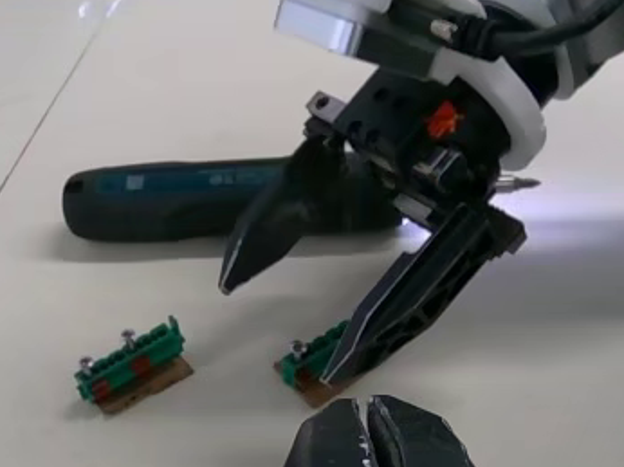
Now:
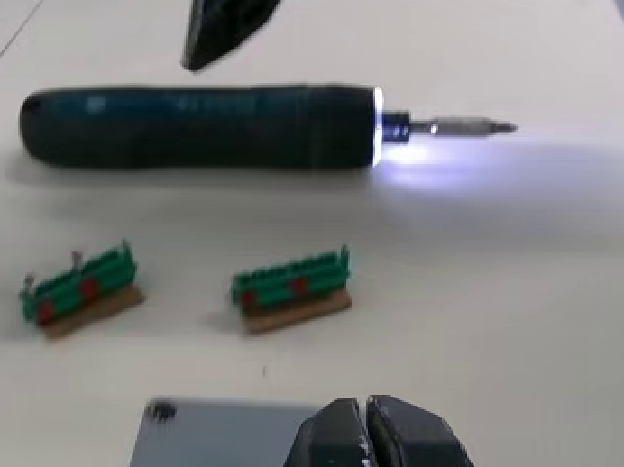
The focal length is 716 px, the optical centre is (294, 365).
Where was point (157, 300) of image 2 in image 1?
[206, 372]
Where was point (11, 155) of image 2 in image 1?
[55, 234]
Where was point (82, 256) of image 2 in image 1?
[132, 335]
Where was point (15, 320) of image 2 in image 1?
[72, 400]
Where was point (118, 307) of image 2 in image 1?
[169, 382]
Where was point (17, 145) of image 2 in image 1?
[60, 224]
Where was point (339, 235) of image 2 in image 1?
hidden
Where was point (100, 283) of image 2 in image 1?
[150, 360]
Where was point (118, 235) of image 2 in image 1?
[165, 311]
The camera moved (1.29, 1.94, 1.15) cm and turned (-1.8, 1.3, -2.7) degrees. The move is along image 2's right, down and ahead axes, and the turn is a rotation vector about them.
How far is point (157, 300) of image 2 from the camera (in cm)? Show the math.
Match in image 1: (206, 372)
Lens distortion: small
Corrected for the turn = (206, 372) rotated by (1.8, -1.3, 2.7) degrees = (190, 345)
Disparity in y = 345 - 300 = 45 px
Pixels from centre = 345 - 365 = -20 px
Depth = (focal length * move down - pixels from centre * move ahead) / disparity = (716 * 1.94 - (-20) * 1.15) / 45 = (1389.04 - (-23)) / 45 = 1412.04 / 45 = 31.4 cm
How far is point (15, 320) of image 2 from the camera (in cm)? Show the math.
Match in image 1: (72, 400)
Lens distortion: small
Corrected for the turn = (72, 400) rotated by (1.8, -1.3, 2.7) degrees = (53, 367)
Disparity in y = 367 - 320 = 47 px
Pixels from centre = 367 - 365 = 2 px
Depth = (focal length * move down - pixels from centre * move ahead) / disparity = (716 * 1.94 - 2 * 1.15) / 47 = (1389.04 - 2.3) / 47 = 1386.74 / 47 = 29.5 cm
